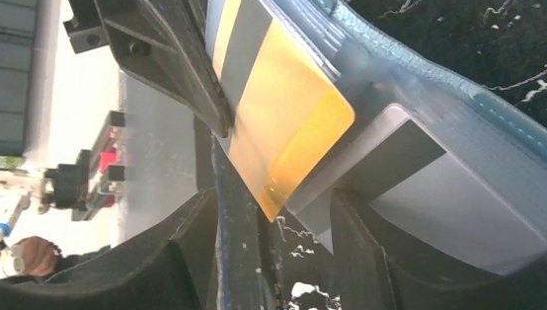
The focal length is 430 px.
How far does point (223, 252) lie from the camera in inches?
15.22

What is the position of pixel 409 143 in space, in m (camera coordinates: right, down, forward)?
(0.038, -0.003, 0.119)

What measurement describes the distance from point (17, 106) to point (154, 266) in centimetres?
239.8

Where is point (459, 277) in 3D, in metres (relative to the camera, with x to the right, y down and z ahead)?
(0.030, 0.019, 0.068)

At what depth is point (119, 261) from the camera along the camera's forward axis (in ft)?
0.275

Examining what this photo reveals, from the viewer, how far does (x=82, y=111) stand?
2.198 metres

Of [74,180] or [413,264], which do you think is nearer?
[413,264]

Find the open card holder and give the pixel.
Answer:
(531, 166)

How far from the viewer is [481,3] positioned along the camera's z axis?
17.5 cm

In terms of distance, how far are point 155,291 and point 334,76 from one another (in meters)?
0.066

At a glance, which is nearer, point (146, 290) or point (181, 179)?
point (146, 290)

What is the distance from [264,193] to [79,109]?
7.508 feet

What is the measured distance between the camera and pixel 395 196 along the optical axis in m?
0.133

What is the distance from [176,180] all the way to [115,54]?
33.9 cm

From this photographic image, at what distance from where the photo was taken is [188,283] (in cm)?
10.2

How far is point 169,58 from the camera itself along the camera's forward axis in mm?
180

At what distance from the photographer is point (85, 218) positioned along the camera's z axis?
1096 millimetres

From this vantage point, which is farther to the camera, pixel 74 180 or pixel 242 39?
pixel 74 180
